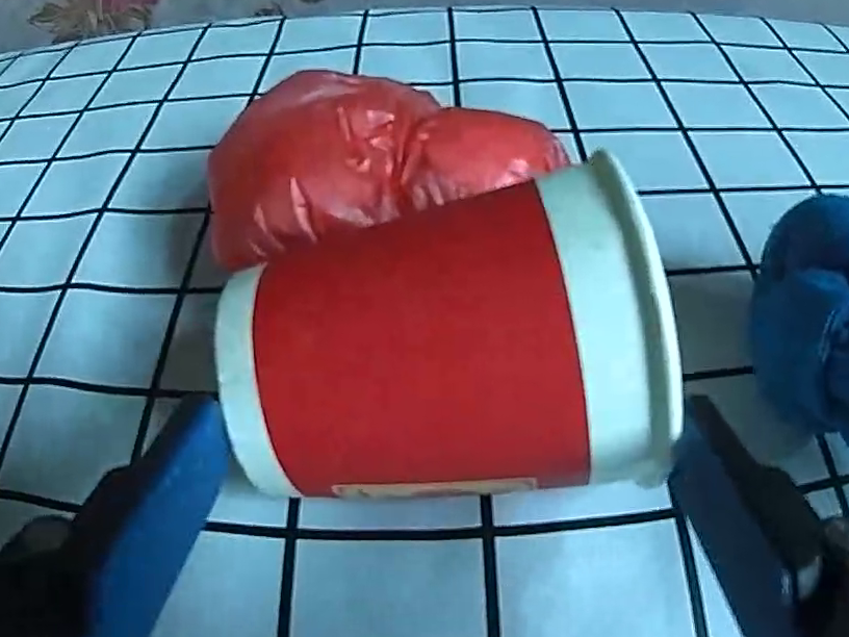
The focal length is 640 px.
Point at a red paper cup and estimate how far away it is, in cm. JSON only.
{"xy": [445, 341], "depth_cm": 10.5}
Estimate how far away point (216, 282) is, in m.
0.190
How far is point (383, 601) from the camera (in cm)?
12.0
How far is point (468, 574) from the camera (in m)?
0.124
